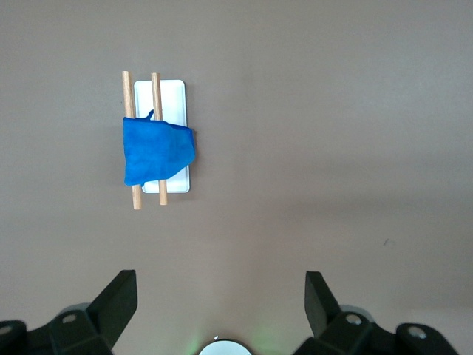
**Question:** How far apart are the jaw tips and the blue towel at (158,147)? Answer in a sentence.
**Answer:** Measured at the fingertips, my distance to the blue towel is 394 millimetres.

